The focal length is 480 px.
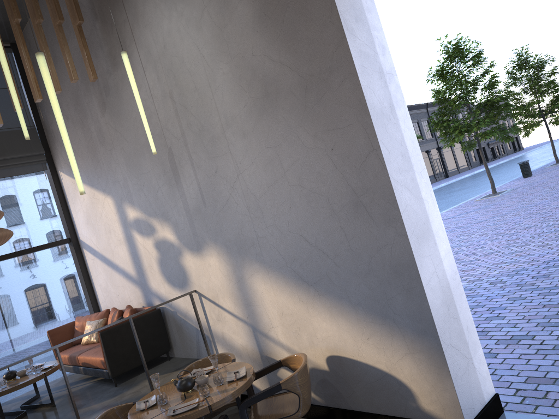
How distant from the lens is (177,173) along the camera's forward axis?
17.6 feet

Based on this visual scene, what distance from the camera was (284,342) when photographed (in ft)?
15.3

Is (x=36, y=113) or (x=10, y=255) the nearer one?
(x=10, y=255)

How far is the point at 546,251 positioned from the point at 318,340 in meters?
5.88

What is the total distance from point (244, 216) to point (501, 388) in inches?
108

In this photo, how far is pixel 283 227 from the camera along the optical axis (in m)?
4.32

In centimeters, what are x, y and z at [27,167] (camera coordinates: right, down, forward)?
(-402, -67, 771)

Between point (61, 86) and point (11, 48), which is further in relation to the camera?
point (11, 48)

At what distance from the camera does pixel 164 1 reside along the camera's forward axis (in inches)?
190

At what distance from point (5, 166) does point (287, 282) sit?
546 centimetres

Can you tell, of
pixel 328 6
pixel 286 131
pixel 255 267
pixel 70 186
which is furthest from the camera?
pixel 70 186

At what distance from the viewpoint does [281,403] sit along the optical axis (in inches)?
161

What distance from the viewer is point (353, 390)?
414cm

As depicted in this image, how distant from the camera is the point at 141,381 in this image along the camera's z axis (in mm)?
5716

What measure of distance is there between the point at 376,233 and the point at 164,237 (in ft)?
10.3

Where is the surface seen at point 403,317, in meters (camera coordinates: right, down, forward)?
(0.92, 0.80, 3.59)

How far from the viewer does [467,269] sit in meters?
8.80

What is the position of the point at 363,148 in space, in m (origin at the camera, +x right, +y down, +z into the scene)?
(0.61, -0.44, 3.51)

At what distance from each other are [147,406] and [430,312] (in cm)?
242

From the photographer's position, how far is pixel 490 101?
18.5 metres

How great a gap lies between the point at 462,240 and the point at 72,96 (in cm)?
919

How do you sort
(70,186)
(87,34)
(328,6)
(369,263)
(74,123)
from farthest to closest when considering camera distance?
1. (70,186)
2. (74,123)
3. (87,34)
4. (369,263)
5. (328,6)
